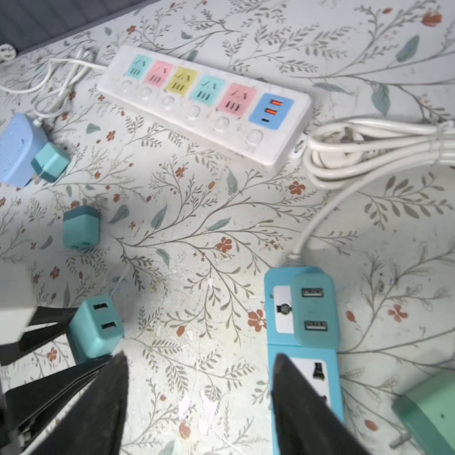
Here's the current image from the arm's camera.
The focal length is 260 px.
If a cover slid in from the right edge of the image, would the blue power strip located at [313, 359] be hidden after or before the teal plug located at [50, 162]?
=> before
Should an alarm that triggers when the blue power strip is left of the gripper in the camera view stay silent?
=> yes
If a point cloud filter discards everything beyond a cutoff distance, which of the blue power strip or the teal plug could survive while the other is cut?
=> the blue power strip
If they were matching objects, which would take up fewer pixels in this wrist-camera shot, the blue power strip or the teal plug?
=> the teal plug
